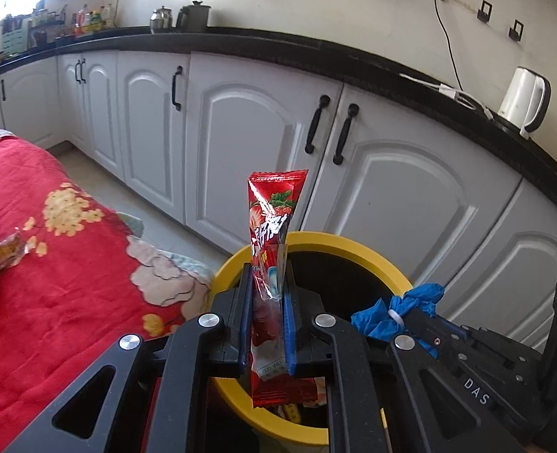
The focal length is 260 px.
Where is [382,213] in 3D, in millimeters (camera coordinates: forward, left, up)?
(501, -217, 25)

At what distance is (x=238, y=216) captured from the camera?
0.720 meters

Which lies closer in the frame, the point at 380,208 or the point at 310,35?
the point at 380,208

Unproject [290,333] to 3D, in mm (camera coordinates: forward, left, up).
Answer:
(75, -4, -33)

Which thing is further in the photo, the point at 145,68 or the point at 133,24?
the point at 133,24

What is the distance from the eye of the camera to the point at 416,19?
0.589 metres

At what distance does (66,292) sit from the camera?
152 mm

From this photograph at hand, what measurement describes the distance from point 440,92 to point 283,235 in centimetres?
39.8

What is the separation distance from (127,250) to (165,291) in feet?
0.181

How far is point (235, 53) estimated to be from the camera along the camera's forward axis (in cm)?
44.8

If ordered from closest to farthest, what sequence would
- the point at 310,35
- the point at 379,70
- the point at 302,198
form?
1. the point at 379,70
2. the point at 302,198
3. the point at 310,35

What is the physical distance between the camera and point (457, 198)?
15.76 inches

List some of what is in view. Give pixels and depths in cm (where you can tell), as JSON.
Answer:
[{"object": "red snack wrapper", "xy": [271, 238], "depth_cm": 9.8}, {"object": "red floral bed", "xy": [35, 313]}, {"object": "yellow bin", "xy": [352, 239]}]

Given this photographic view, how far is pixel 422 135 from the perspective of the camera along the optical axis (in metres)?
0.381

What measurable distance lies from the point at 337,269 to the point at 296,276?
0.061 meters

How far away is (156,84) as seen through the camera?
60.2cm

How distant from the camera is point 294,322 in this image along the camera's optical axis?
79 millimetres

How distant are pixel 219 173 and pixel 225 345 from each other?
0.638 m
